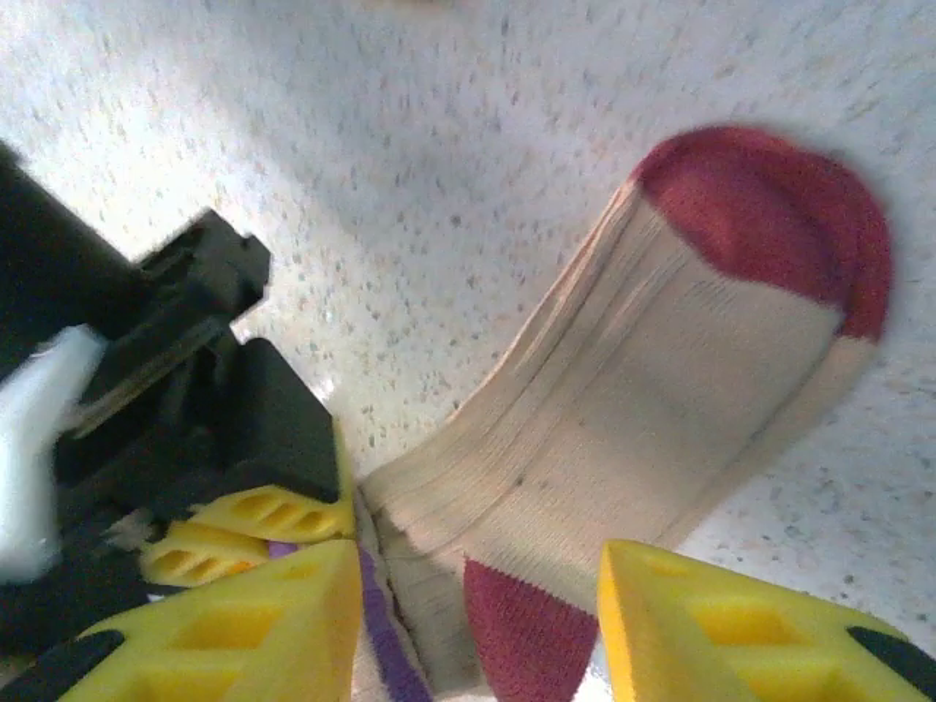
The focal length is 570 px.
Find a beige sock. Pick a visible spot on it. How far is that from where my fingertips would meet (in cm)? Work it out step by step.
Where the fingertips would meet: at (478, 569), depth ≈ 9.3 cm
Beige sock: at (689, 380), depth ≈ 17.5 cm
Ahead = object depth − fingertip depth = 17.5 − 9.3 = 8.2 cm
Right of the fingertips ≈ 6.6 cm
Down from the fingertips ≈ -2.7 cm
Total distance = √(ahead² + right² + down²) = √(8.2² + 6.6² + (-2.7)²) = 10.9 cm
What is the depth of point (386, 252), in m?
0.219
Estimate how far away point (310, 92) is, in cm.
24.1
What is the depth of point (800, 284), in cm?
16.6
